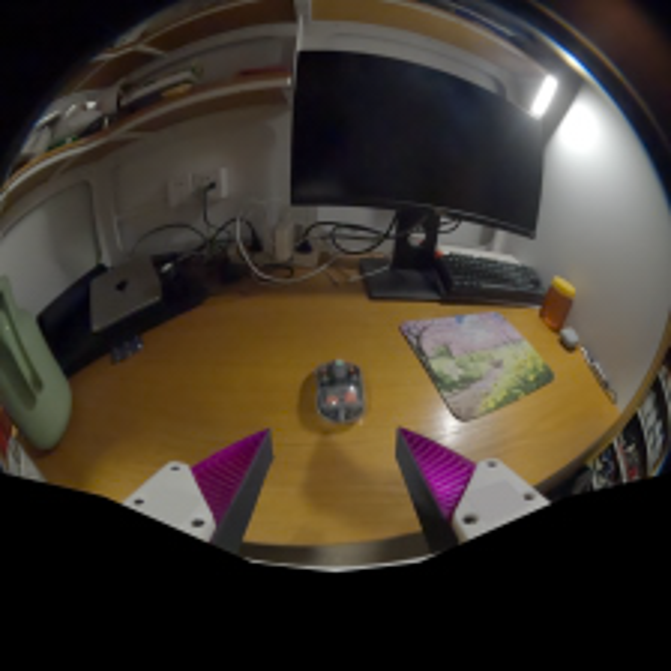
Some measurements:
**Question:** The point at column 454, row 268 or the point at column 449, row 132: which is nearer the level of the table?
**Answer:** the point at column 454, row 268

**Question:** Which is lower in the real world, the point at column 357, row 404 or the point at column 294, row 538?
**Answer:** the point at column 294, row 538

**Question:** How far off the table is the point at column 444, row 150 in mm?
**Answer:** approx. 314 mm

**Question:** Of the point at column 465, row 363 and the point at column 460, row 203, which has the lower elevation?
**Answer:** the point at column 465, row 363

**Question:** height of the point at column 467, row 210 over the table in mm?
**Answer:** approx. 202 mm

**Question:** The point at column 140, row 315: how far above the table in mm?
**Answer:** approx. 32 mm

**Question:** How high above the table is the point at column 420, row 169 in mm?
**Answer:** approx. 266 mm

